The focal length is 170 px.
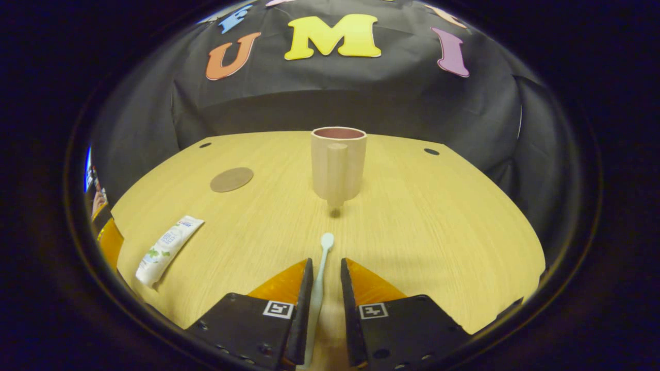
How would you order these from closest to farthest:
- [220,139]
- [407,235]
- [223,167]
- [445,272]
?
[445,272], [407,235], [223,167], [220,139]

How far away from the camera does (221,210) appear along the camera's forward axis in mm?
210

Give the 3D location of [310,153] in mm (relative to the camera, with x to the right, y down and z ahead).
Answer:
(-55, -102, 400)

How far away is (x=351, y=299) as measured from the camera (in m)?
0.080

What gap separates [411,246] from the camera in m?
0.176

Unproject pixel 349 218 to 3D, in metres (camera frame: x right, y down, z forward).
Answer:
(0.024, 0.044, 0.220)

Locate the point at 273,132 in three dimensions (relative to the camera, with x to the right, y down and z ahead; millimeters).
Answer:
(-232, -254, 584)

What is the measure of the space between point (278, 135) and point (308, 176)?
34.2 cm

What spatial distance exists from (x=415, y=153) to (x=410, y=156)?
0.047m

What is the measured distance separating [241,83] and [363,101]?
1.593ft

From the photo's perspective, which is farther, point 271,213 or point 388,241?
point 271,213

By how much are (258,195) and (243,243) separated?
10.3 cm

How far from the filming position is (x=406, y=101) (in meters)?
0.470

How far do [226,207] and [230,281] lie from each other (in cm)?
13.4

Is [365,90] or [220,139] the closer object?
[365,90]

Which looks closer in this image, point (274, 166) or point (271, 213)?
point (271, 213)

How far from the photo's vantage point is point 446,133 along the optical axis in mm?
514

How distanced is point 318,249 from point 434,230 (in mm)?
163

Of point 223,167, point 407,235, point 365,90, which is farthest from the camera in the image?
point 365,90

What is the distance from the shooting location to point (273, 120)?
1.831ft

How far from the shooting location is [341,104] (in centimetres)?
51.5

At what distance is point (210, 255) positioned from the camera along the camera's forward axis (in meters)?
0.143

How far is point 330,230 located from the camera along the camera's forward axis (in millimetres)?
200
